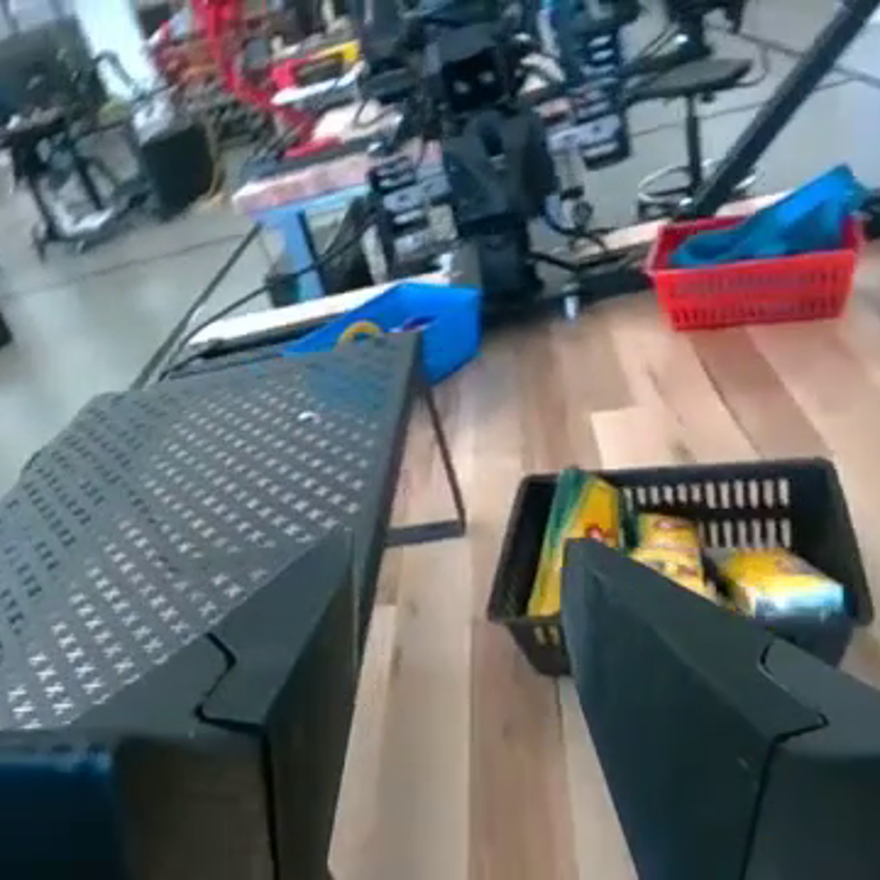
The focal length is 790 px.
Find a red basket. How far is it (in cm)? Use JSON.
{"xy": [788, 289], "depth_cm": 60.1}
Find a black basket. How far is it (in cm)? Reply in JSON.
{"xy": [761, 502], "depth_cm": 40.0}
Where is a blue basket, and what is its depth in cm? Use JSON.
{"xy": [436, 309], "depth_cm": 73.7}
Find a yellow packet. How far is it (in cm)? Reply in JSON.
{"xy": [783, 587], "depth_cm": 32.4}
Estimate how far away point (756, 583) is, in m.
0.336
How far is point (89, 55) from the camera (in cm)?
360.6
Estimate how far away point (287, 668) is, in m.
0.069
